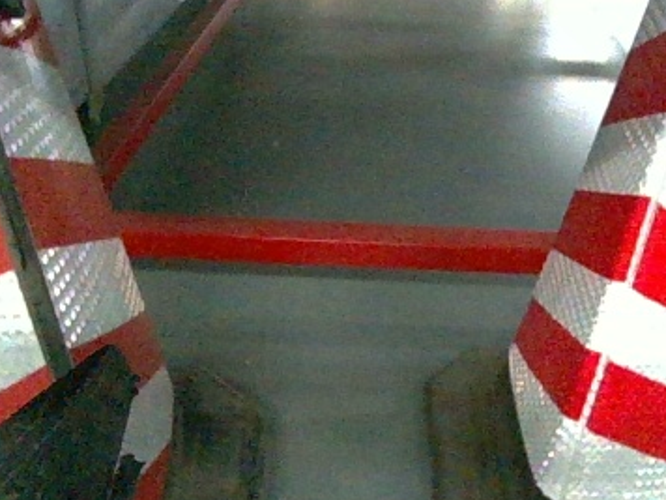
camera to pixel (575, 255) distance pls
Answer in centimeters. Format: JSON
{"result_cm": 61.0}

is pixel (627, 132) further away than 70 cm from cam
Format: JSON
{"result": false}

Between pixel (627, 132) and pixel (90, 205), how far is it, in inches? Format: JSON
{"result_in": 15.1}

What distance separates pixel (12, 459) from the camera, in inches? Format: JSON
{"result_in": 3.1}

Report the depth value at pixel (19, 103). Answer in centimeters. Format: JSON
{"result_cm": 44.4}

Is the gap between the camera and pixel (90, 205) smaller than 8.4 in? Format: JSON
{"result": false}

